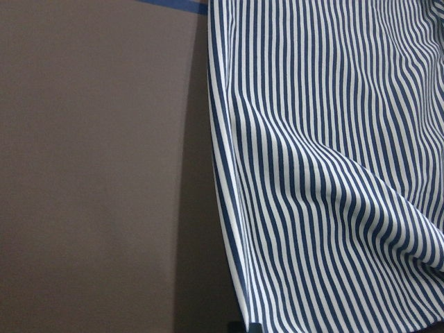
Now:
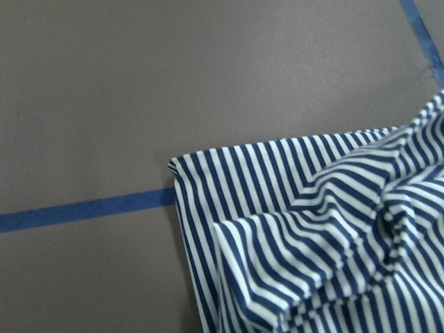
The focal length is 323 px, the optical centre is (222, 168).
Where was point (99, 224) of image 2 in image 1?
[170, 11]
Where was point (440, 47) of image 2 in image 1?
out of view
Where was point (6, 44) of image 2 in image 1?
out of view
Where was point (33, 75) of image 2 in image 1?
out of view
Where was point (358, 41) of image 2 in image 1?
out of view
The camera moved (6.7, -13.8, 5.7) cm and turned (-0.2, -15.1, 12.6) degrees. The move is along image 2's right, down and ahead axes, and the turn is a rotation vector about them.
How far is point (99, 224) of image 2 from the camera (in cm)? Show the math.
Match in image 1: (170, 11)
Lens distortion: small
Corrected for the turn = (170, 11) rotated by (0.2, 15.1, -12.6) degrees = (222, 18)
Shift in y = 18 - 224 = -206 px
Pixels from centre = 18 - 168 = -150 px
Depth = (focal length * move down - pixels from centre * move ahead) / shift = (323 * (-13.8) - (-150) * 5.7) / (-206) = (-4457.4 - (-855)) / (-206) = -3602.4 / (-206) = 17.5 cm
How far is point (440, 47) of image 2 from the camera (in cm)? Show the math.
Match in image 1: out of view, so can't triangulate
Depth: about 20.9 cm
